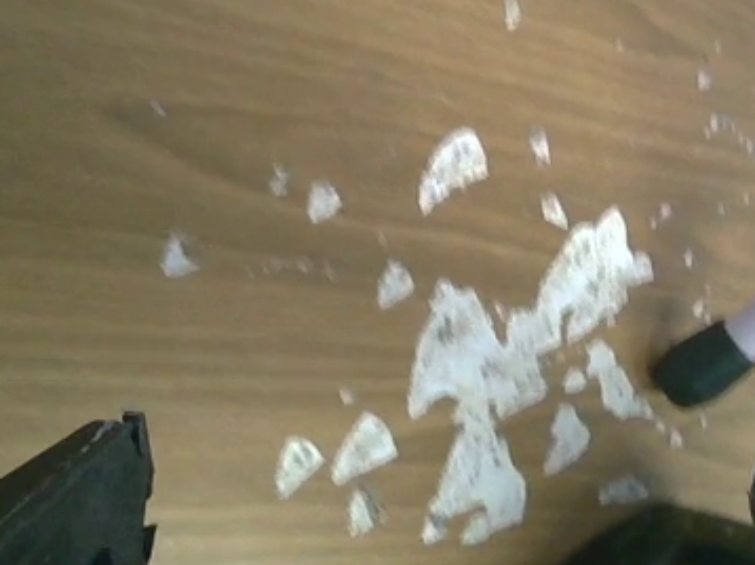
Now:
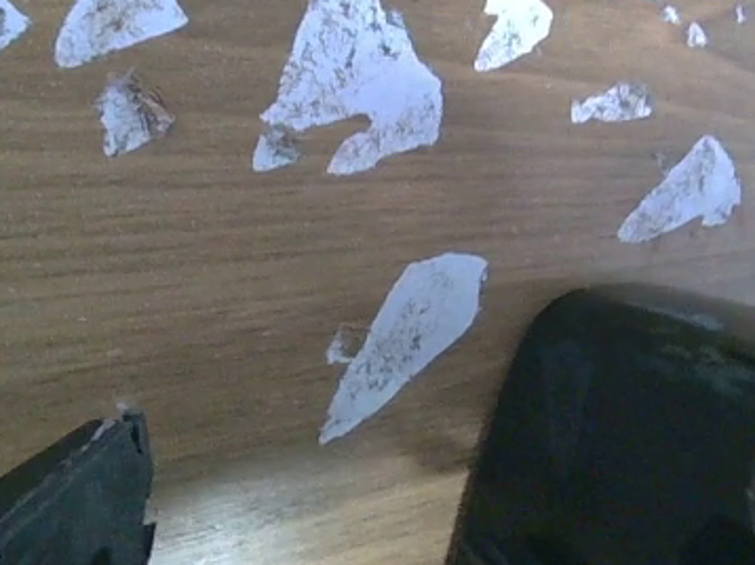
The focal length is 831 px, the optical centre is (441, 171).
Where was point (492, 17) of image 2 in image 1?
[555, 438]
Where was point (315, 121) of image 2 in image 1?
[457, 510]
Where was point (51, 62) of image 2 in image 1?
[331, 481]
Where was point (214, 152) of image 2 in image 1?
[404, 532]
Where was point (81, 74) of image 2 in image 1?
[345, 488]
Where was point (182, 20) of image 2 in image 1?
[395, 452]
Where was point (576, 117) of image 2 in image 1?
[603, 500]
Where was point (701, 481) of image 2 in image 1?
out of view
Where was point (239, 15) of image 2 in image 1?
[422, 447]
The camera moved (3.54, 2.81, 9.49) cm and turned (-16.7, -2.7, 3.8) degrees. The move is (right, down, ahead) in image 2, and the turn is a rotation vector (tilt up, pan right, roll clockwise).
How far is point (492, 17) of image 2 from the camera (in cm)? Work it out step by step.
In image 1: (555, 438)
Lens distortion: small
Without the rotation = (555, 438) rotated by (16.7, 2.7, -3.8) degrees = (598, 179)
Shift in y = 179 - 17 = 162 px
Pixels from centre = 179 - 171 = 8 px
Depth = (focal length * move down - pixels from centre * move ahead) / shift = (831 * 2.81 - 8 * 9.49) / 162 = (2335.11 - 75.92) / 162 = 2259.19 / 162 = 13.9 cm
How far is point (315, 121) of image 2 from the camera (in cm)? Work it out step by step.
In image 1: (457, 510)
Lens distortion: small
Without the rotation = (457, 510) rotated by (16.7, 2.7, -3.8) degrees = (507, 249)
Shift in x = 507 - 315 = 192 px
Pixels from centre = 507 - 441 = 66 px
Depth = (focal length * move right - pixels from centre * move ahead) / shift = (831 * 3.54 - 66 * 9.49) / 192 = (2941.74 - 626.34) / 192 = 2315.4 / 192 = 12.1 cm
